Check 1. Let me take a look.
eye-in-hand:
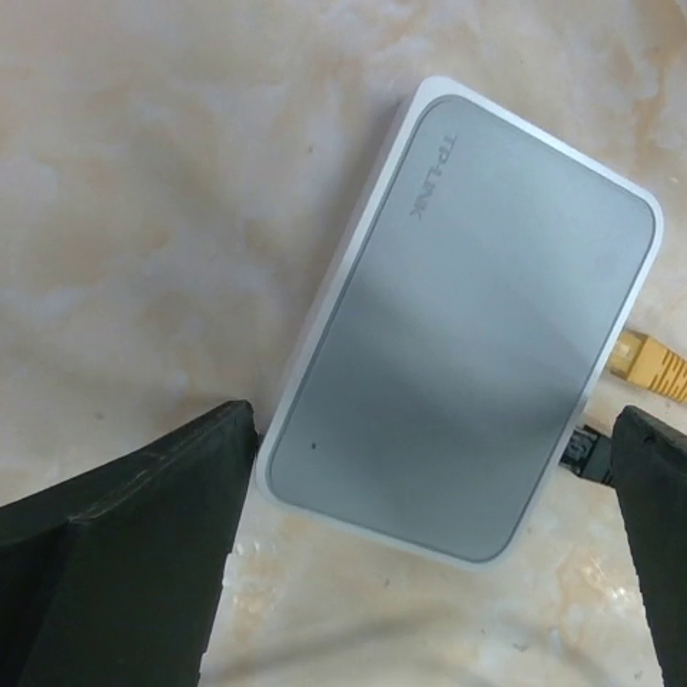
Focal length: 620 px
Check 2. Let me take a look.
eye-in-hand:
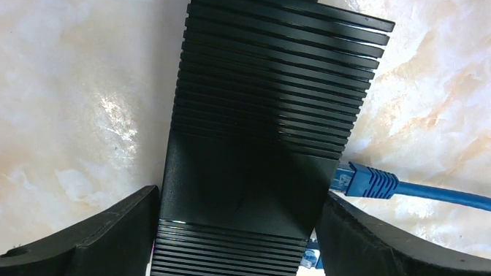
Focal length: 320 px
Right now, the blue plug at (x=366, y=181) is 2.3 in from the gripper tips.
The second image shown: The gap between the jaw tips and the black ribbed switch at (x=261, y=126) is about 1.9 in.
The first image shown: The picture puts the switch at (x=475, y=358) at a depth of 5.7 in.
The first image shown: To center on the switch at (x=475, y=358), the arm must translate right.
